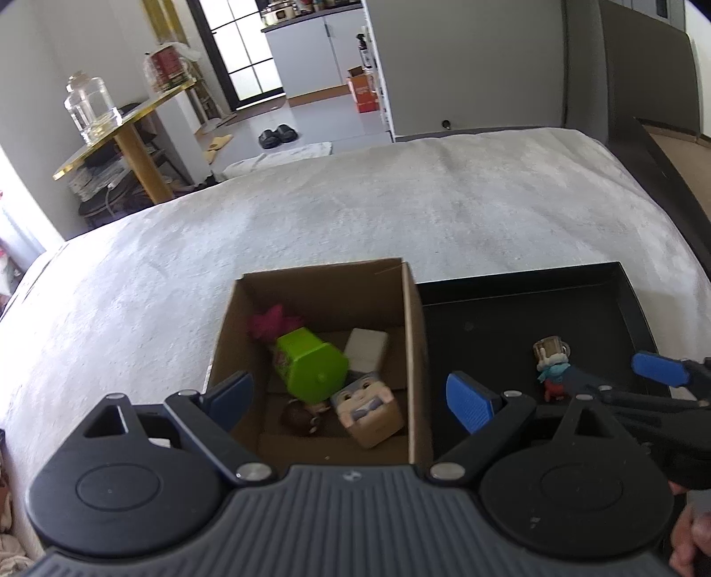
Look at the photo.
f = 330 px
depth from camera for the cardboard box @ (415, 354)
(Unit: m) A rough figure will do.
~0.21 metres

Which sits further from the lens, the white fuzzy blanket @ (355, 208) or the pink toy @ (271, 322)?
The white fuzzy blanket

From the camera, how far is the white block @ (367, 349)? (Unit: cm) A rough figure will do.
~29 centimetres

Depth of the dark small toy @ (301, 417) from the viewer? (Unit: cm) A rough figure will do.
~26 centimetres

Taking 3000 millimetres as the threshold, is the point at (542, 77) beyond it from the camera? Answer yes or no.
No

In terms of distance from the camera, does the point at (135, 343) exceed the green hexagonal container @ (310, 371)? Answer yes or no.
Yes

